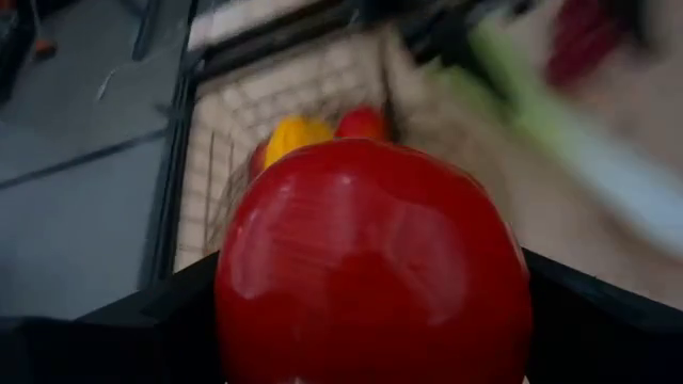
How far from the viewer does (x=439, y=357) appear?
63 millimetres

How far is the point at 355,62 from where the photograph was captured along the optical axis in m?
0.50

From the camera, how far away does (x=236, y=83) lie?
22.97 inches

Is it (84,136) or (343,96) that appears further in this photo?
(84,136)

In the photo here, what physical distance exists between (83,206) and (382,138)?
8.706 feet

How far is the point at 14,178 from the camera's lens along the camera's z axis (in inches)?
108.65

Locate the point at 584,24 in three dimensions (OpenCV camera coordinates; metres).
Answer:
(0.243, -0.173, 0.344)

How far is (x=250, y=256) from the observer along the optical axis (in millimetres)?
68

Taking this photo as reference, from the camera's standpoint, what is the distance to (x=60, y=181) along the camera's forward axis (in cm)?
252.3

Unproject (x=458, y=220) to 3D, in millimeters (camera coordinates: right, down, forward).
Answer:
(22, 5, 68)

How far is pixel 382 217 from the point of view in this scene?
65 mm

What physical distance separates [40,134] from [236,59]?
130.26 inches

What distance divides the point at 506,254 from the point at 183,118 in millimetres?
604

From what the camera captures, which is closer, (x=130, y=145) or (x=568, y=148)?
(x=568, y=148)

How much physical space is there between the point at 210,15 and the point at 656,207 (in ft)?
2.55

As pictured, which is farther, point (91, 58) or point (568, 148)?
point (91, 58)

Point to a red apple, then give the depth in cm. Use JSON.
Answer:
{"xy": [372, 266], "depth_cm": 6.3}

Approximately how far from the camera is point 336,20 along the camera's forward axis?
0.54 meters
